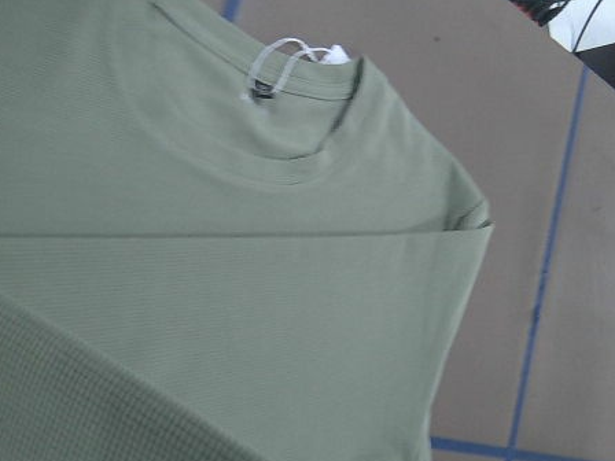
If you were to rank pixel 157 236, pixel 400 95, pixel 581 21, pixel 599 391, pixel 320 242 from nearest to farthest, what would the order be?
pixel 157 236 → pixel 320 242 → pixel 400 95 → pixel 599 391 → pixel 581 21

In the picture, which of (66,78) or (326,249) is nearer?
(66,78)

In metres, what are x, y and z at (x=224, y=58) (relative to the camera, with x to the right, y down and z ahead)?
(-0.054, -0.113, 0.419)

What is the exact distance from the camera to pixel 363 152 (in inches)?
19.23

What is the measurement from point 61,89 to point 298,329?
0.219 m

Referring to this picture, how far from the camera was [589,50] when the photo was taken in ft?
2.687

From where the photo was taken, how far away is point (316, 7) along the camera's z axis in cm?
46.5

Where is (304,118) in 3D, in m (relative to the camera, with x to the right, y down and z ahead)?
(-0.002, -0.080, 0.457)

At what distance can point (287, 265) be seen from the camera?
446mm

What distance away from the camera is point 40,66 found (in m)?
0.352

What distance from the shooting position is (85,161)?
0.364 metres

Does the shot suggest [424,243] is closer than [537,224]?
Yes

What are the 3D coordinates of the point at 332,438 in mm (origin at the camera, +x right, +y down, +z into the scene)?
(19, 152, 466)

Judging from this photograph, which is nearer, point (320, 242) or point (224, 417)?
point (224, 417)

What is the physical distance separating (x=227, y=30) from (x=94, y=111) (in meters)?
0.107

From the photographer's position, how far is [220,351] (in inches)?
16.29

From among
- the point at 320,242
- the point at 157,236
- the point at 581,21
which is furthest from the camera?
the point at 581,21

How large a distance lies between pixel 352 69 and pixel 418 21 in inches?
3.50

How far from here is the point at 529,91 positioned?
0.617m

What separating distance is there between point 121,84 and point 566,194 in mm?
468

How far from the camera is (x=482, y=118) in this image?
575 millimetres

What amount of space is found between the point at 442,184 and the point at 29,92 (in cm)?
33.1

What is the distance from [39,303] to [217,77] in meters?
0.177
